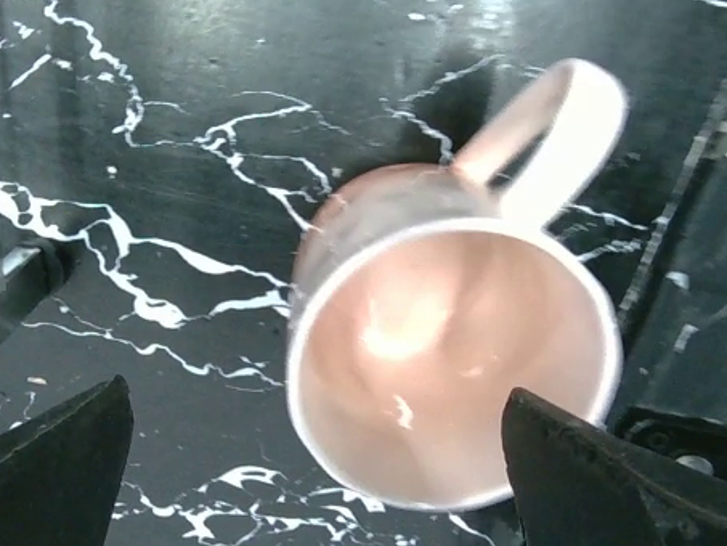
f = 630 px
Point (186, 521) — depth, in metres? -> 0.285 metres.
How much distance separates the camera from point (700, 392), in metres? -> 0.285 metres.
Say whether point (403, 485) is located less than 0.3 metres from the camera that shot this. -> Yep.
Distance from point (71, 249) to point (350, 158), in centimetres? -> 11.2 centimetres.
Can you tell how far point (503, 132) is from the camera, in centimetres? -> 20.1 centimetres.
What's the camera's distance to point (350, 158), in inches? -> 9.1 inches.
